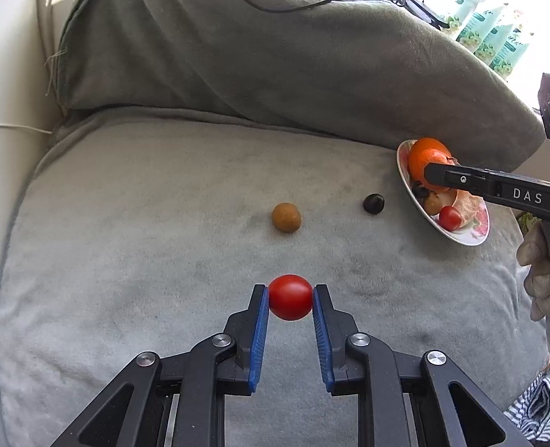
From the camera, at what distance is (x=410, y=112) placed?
0.935 ft

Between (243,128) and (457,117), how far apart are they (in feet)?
1.038

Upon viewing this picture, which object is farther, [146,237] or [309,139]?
[309,139]

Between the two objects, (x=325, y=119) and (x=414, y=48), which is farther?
(x=325, y=119)

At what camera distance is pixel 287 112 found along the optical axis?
0.960 feet

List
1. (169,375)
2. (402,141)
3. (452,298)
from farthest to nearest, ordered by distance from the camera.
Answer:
(402,141), (452,298), (169,375)

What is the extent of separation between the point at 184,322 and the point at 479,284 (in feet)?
1.149

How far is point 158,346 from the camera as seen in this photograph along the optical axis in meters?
0.161

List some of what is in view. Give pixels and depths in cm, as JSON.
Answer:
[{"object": "red cherry tomato", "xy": [291, 297], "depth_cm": 11.5}, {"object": "small brown fruit", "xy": [285, 218], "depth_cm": 22.2}, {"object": "dark round fruit", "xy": [373, 203], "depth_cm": 26.0}, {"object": "grey cushion", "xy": [152, 209], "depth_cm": 22.0}]

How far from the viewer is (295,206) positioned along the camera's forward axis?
0.760ft

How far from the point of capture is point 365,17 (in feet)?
0.552

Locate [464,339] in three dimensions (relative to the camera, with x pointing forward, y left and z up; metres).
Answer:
(0.201, -0.213, -0.133)

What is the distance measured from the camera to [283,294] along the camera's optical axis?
116 mm

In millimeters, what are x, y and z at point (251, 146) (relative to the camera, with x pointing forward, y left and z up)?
(285, 28, 91)

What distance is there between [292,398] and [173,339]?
101mm

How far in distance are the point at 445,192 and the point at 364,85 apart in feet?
0.613

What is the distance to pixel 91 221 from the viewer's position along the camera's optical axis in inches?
7.82

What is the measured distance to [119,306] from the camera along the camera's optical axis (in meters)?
0.170
